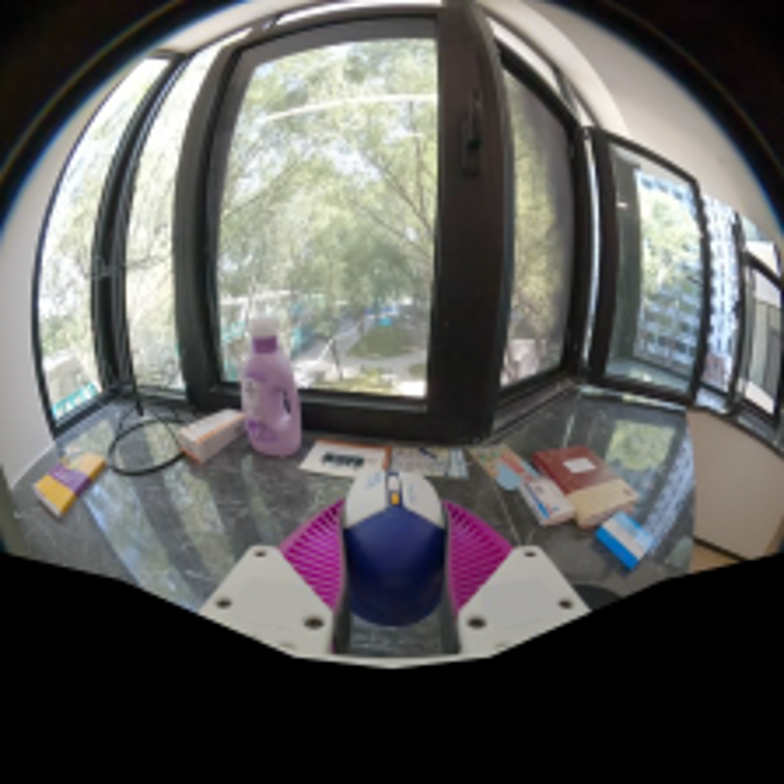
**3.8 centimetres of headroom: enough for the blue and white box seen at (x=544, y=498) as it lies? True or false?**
True.

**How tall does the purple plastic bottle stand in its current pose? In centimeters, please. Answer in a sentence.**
It stands 25.6 centimetres high.

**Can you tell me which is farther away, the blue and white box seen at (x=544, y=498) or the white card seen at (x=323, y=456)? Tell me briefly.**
the white card

